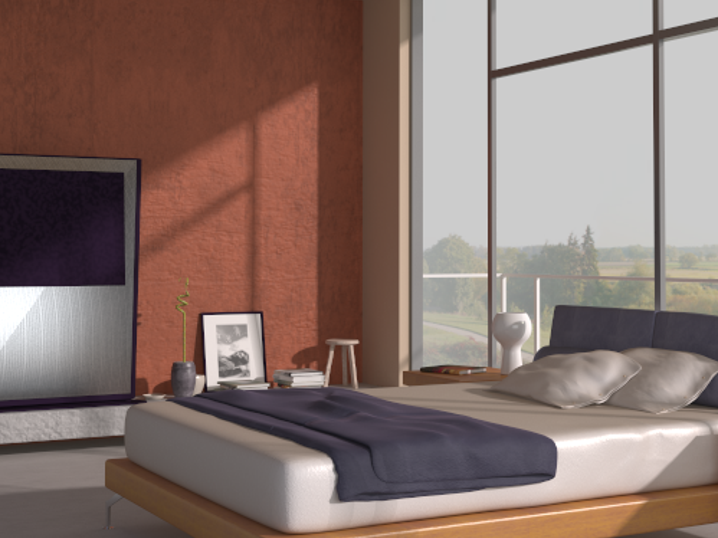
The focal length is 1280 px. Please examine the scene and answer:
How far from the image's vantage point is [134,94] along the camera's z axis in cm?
877

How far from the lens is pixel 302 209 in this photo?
935 cm

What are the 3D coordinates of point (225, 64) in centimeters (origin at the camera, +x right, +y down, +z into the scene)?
(-95, -146, 906)

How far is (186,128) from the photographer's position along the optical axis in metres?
8.94

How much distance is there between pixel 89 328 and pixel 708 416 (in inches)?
172

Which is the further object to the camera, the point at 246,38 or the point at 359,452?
the point at 246,38

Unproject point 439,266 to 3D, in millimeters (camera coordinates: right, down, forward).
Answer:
(1655, -47, 26120)

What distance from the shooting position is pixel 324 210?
9425 millimetres

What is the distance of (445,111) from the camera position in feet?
85.5

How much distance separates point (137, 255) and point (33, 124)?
111 cm

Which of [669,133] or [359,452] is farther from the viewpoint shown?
[669,133]

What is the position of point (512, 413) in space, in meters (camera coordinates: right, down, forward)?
(0.64, 0.60, 5.32)

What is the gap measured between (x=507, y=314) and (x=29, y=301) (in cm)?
303

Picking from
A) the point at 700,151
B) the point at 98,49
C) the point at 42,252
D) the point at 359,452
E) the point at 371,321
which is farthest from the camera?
the point at 700,151

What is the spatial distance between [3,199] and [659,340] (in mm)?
4192

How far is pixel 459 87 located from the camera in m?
26.0

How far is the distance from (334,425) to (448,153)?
21.6m

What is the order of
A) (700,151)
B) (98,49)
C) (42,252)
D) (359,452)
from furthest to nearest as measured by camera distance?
(700,151), (98,49), (42,252), (359,452)

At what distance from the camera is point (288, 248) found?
9297 mm

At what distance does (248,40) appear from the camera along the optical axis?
9141 mm

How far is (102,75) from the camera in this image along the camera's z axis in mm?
8679

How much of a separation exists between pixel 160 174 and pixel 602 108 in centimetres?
1780

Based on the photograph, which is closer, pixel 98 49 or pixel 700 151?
pixel 98 49
